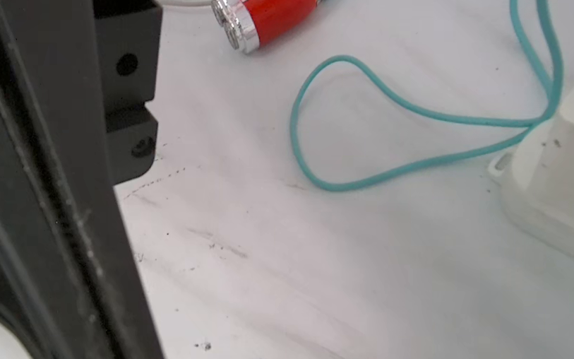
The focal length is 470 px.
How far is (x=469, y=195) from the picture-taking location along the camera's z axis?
0.285m

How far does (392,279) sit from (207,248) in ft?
0.345

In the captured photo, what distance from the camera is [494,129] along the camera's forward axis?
0.997ft

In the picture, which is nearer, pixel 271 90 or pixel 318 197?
pixel 318 197

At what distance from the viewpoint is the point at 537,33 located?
33.4 centimetres

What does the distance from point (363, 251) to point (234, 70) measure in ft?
0.553

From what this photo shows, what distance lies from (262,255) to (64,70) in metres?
0.223

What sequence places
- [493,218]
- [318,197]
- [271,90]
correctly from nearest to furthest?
[493,218], [318,197], [271,90]

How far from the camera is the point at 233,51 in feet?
1.256

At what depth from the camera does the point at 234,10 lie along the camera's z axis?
1.175ft

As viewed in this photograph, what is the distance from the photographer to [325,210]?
0.294 meters

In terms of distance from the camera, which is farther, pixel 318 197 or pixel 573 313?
pixel 318 197

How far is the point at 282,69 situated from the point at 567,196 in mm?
192

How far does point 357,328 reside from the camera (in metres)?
0.255

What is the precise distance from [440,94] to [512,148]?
0.167 ft

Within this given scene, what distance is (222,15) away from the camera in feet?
1.207

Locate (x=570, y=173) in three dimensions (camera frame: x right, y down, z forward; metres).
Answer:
(0.100, 0.000, 0.217)

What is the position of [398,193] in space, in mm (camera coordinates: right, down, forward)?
(56, 8, 293)

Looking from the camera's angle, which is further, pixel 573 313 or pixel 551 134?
pixel 573 313

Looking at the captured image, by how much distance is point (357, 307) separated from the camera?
26.1cm

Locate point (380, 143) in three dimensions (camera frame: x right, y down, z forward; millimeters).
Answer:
(49, -19, 312)

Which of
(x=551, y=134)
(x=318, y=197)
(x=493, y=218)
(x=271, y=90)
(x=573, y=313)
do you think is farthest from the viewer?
(x=271, y=90)

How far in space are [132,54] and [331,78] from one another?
9.36 inches
